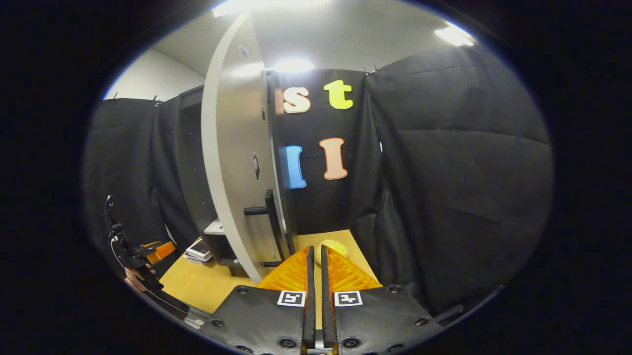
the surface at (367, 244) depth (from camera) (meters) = 1.116
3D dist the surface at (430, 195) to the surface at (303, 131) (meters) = 0.860
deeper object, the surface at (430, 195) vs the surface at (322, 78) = surface at (322, 78)
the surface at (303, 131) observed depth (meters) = 0.970
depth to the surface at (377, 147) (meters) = 1.035
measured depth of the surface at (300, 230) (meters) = 1.062
